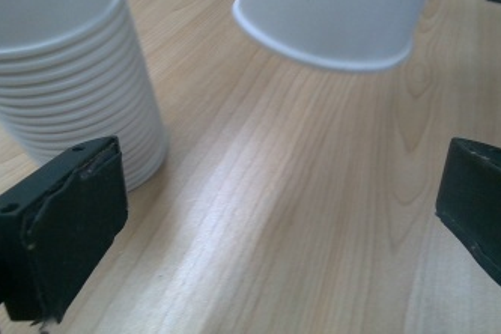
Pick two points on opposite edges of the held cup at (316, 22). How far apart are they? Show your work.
True size ≈ 6.1 cm
Opposite edges: (238, 22), (415, 22)
Size in pixels = 415 − 238 = 177 px
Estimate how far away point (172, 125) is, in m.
0.222
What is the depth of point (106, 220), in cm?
8.1
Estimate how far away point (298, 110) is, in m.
0.237
